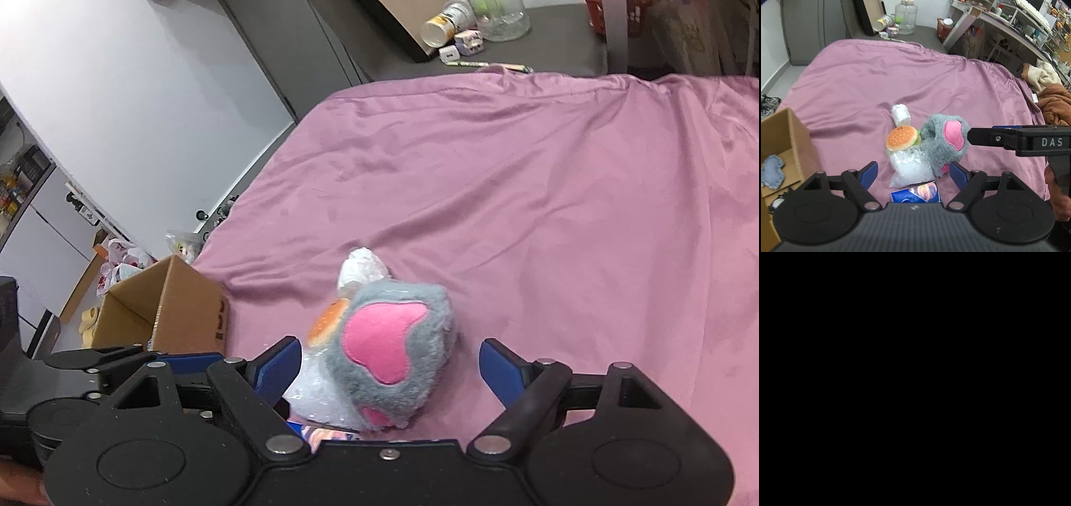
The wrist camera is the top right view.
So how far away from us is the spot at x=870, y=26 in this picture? The depth is 21.5 in.
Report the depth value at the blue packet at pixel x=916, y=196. That's 7.8 in.
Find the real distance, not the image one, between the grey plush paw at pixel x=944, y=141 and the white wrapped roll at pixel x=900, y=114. About 4.0 in apart.
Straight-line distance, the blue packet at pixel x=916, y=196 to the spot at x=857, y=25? My estimate is 28.6 in.
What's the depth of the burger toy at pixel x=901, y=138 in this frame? The camera is 8.9 in from the burger toy at pixel x=901, y=138.
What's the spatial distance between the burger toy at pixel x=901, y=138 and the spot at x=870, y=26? My estimate is 25.0 in.
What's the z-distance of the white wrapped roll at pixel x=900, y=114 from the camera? About 10.2 in from the camera.
